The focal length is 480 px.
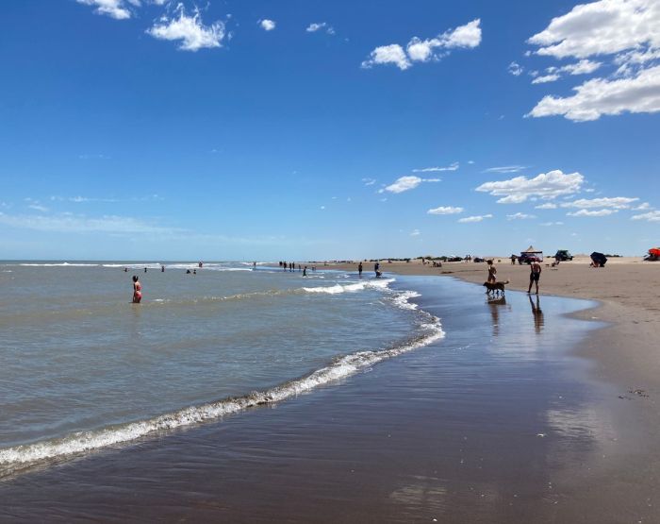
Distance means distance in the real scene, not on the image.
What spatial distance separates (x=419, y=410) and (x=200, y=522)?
4111 millimetres

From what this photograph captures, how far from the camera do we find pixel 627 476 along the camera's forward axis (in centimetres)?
471

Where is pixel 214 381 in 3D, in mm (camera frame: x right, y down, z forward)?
(-2431, 2520, 10070)

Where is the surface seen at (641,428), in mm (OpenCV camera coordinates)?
(3976, 2118, 6105)

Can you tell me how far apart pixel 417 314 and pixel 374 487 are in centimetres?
1749

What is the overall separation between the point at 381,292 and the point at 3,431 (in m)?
32.9

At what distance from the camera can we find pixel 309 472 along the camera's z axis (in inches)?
206

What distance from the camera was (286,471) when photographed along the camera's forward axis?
17.3 ft

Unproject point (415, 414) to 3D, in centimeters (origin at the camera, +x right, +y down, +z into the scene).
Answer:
(129, 230, 725)

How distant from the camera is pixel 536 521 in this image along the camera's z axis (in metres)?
3.96

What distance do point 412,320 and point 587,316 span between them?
6559 mm

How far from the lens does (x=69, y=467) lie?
5.65 metres

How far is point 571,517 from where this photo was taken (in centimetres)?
397

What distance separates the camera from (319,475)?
5.14m

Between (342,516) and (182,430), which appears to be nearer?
(342,516)

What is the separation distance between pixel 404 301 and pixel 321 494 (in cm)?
2496

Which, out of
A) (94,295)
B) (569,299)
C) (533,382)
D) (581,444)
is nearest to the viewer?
(581,444)

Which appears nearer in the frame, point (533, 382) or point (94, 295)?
point (533, 382)

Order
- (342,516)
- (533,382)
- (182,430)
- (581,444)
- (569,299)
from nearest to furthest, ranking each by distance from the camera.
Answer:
(342,516)
(581,444)
(182,430)
(533,382)
(569,299)

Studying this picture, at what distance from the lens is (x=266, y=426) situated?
7.03 m

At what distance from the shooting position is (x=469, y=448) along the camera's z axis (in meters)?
5.68

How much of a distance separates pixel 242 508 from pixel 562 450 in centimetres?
362

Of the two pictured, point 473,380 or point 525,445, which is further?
point 473,380
